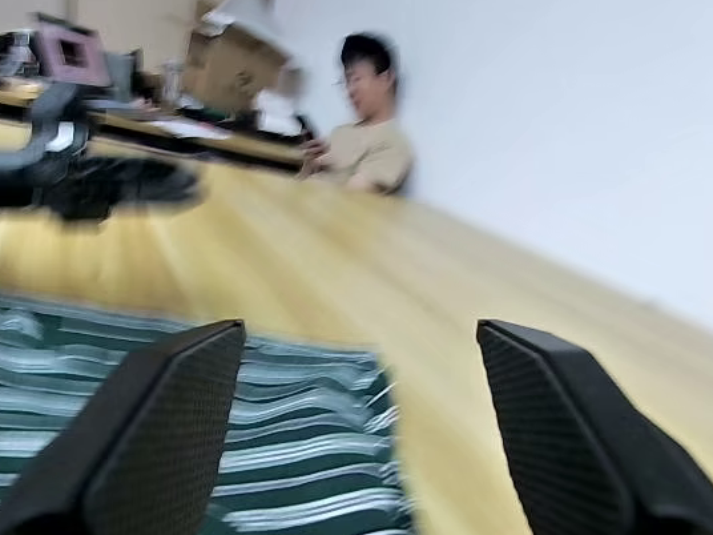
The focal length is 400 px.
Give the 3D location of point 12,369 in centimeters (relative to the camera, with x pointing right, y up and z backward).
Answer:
(-18.2, -5.4, -21.5)

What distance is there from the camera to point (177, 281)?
14.23 inches

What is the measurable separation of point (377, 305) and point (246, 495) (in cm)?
25.4

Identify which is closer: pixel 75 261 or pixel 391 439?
pixel 391 439

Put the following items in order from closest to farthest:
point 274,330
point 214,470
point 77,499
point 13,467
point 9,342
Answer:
1. point 77,499
2. point 214,470
3. point 13,467
4. point 9,342
5. point 274,330

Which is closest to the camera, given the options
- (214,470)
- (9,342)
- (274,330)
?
(214,470)

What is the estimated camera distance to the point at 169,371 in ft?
0.224

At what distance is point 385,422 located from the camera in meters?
0.248

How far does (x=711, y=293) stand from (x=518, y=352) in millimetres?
744

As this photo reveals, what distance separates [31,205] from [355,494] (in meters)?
0.261

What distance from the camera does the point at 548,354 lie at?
6.9 cm

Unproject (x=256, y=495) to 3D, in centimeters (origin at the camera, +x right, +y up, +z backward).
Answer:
(-4.6, -10.5, -18.2)

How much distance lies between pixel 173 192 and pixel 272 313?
0.123 metres

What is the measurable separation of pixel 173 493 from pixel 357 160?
3.636ft

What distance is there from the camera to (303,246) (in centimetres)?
51.7

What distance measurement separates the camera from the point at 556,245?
79.6 centimetres

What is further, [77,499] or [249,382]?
[249,382]

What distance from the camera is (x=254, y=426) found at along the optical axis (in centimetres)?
21.7

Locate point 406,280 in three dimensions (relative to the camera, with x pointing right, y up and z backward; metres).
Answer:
(0.061, -0.016, -0.494)

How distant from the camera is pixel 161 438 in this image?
0.065m

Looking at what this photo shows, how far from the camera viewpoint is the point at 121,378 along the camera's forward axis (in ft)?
0.225

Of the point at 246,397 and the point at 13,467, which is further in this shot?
the point at 246,397

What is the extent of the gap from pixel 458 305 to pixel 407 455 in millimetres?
261
